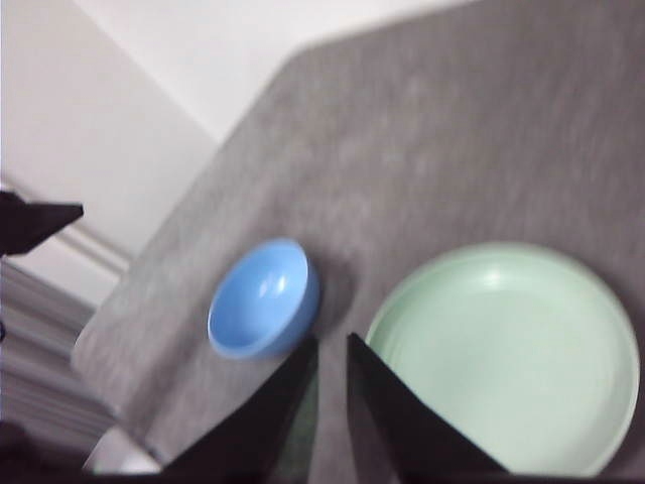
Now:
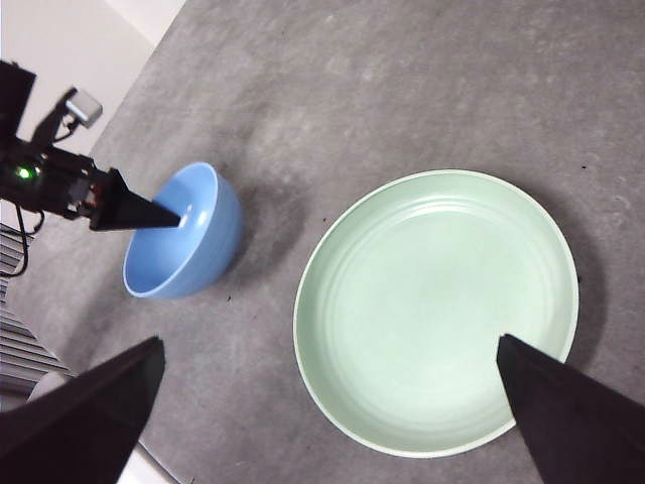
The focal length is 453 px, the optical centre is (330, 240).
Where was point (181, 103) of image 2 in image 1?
[248, 188]
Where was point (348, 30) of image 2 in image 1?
[402, 130]
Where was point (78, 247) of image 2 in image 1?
[145, 312]
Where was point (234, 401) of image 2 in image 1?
hidden
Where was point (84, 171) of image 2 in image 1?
moved
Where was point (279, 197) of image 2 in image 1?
[339, 270]
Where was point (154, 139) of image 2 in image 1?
[221, 219]
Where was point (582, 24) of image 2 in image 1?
[618, 129]
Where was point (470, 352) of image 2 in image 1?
[533, 418]
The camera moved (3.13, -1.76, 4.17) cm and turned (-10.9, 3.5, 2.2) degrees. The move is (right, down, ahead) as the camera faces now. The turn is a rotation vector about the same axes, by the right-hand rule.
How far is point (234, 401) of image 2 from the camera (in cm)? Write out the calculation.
Match in image 1: hidden, so can't triangulate
Depth by eye ≈ 38.5 cm
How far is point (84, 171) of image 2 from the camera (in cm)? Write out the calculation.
Match in image 1: it moved, so can't triangulate
Depth by eye ≈ 39.8 cm
